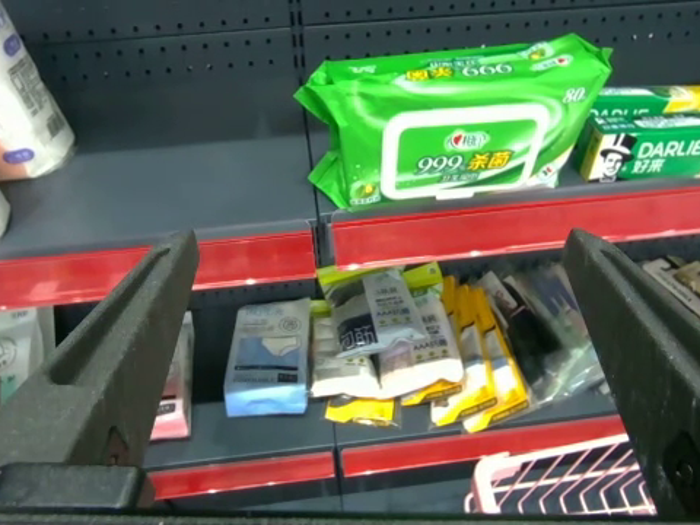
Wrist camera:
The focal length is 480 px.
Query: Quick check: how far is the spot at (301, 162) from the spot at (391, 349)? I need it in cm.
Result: 39.4 centimeters
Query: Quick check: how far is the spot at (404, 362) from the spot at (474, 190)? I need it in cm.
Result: 42.5 centimeters
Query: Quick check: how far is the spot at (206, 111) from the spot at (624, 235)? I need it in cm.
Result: 43.4 centimeters
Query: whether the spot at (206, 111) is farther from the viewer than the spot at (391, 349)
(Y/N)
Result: N
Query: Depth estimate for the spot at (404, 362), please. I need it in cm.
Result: 74.3 centimeters
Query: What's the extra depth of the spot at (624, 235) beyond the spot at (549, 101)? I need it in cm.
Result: 8.3 centimeters
